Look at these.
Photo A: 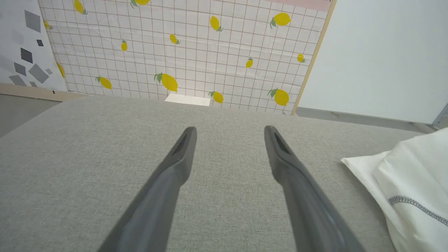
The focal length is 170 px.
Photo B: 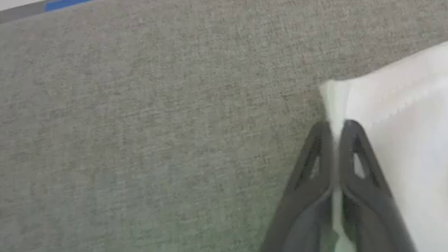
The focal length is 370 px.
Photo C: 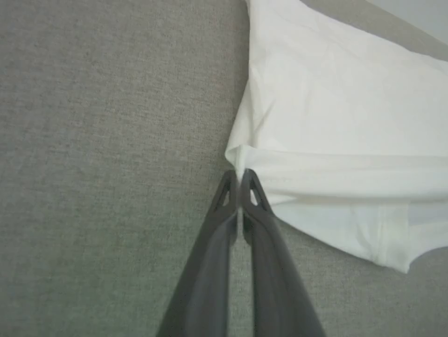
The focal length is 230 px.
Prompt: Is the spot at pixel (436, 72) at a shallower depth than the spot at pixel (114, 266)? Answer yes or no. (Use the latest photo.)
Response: no

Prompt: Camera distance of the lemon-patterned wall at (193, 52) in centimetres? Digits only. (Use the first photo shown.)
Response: 79.3

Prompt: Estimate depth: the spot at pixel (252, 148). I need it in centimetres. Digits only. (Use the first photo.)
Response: 28.2

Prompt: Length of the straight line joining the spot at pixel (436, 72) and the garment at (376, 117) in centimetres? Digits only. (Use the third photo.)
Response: 13.4

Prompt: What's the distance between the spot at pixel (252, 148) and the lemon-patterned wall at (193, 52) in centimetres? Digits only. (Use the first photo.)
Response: 65.4

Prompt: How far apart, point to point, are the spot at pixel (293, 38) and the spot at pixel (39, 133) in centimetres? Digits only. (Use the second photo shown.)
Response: 8.6

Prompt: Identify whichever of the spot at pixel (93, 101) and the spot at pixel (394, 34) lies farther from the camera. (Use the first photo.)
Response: spot at pixel (394, 34)

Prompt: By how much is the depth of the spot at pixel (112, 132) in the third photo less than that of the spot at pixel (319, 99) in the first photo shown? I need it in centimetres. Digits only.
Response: 95.7

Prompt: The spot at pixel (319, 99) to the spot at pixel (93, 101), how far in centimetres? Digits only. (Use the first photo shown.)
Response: 115.5

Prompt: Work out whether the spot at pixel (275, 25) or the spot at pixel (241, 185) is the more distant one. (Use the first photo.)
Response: spot at pixel (275, 25)

